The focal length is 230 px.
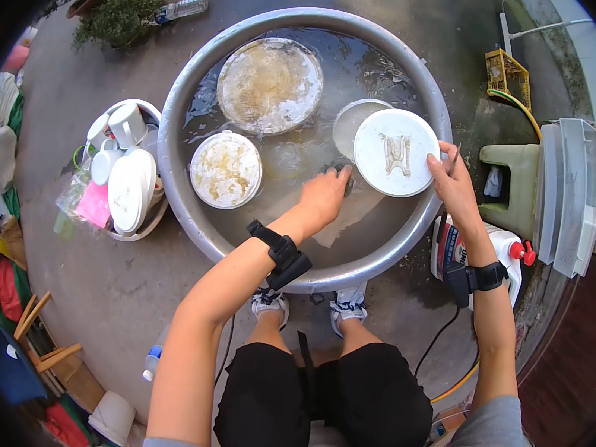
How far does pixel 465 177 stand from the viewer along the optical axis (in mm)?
251

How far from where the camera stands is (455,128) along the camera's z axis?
0.48 metres

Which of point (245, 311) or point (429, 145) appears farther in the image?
point (245, 311)

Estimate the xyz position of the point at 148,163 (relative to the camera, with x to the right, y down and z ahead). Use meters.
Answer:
(-0.277, -0.112, 0.346)

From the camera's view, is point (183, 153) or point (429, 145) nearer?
point (429, 145)

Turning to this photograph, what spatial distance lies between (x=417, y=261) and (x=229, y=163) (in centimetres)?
53.9

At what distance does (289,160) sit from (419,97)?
290 millimetres

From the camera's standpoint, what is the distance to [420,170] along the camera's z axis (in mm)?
314

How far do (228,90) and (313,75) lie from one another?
161 mm

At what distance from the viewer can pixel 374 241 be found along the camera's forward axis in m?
0.49

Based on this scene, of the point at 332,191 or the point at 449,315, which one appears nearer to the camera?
the point at 332,191

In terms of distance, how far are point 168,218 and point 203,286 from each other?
1.271ft

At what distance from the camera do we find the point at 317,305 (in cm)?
60.9

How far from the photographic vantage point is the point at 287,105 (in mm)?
381

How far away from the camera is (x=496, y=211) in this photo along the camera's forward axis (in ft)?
1.43

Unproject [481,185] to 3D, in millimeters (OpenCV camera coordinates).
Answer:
(539, -118, 511)

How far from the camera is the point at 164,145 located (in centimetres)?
35.7

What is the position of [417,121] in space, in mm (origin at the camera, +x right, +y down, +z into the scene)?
(176, -155, 286)

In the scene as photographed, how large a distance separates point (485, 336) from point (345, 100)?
1.654ft

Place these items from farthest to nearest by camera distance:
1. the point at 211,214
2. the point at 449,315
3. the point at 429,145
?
1. the point at 449,315
2. the point at 211,214
3. the point at 429,145

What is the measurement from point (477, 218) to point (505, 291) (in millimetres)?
117

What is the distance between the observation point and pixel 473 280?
9.78 inches

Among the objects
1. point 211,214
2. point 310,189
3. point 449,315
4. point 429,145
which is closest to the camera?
point 429,145
